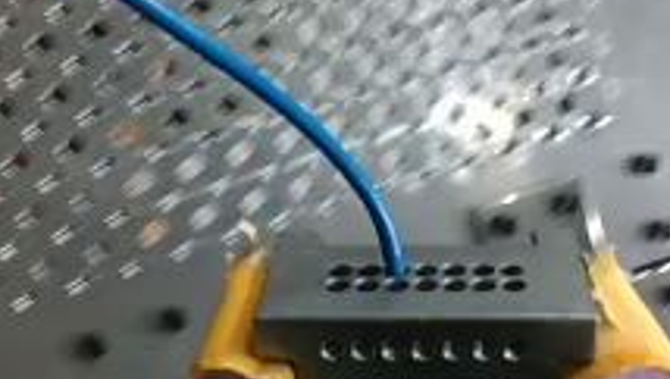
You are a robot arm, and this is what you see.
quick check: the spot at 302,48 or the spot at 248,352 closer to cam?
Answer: the spot at 248,352
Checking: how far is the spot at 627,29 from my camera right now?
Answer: approx. 15.9 inches
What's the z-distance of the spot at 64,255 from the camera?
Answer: approx. 14.5 inches
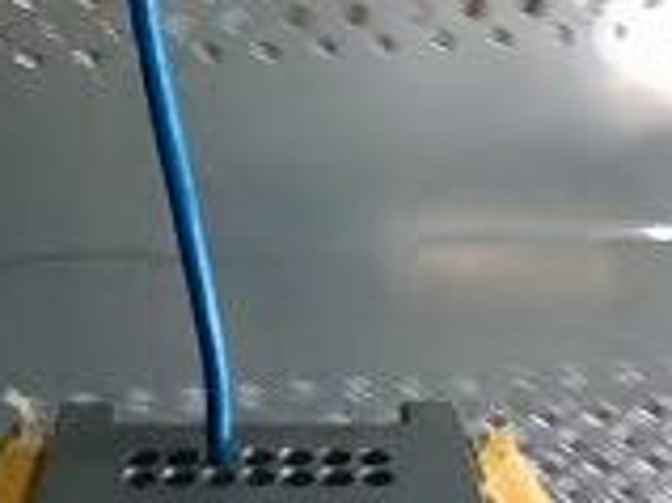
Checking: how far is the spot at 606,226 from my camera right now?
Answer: approx. 18.2 inches
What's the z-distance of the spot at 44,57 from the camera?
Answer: approx. 16.7 inches
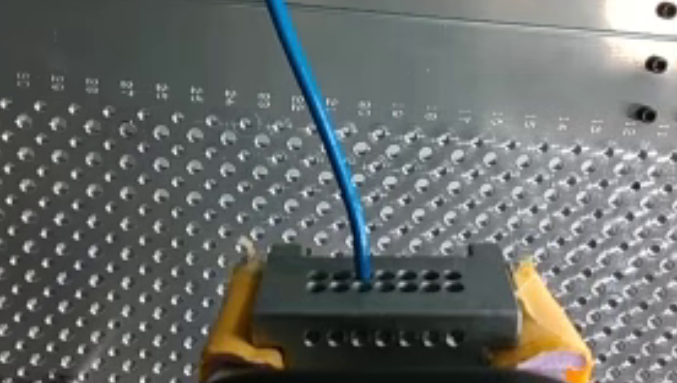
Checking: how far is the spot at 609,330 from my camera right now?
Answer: approx. 18.9 inches
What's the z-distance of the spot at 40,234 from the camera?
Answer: approx. 18.5 inches
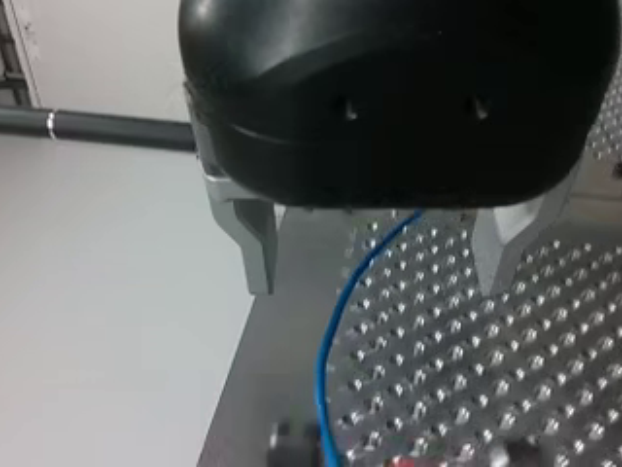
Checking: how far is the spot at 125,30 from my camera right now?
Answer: approx. 65.0 inches
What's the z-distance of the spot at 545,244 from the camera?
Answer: approx. 15.2 inches
